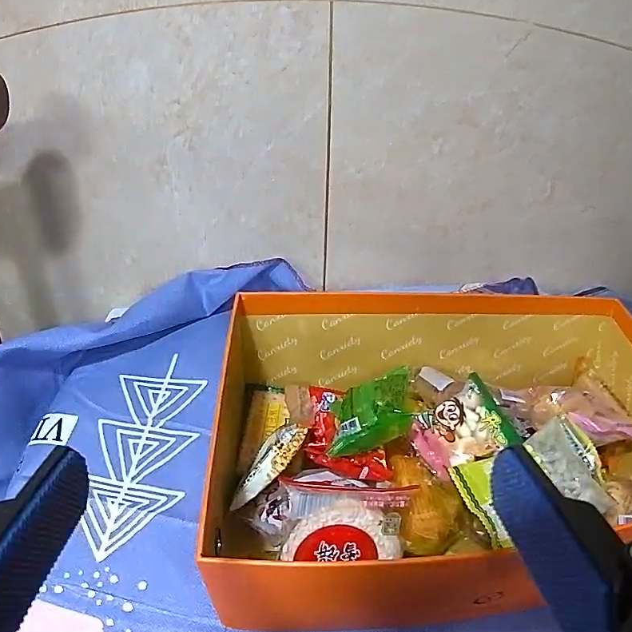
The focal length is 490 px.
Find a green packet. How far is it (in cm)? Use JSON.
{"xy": [374, 413], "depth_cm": 29.2}
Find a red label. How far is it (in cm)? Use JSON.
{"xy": [338, 542], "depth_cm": 25.7}
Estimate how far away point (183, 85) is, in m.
0.408
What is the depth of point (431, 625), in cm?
26.6
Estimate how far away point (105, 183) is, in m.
0.467
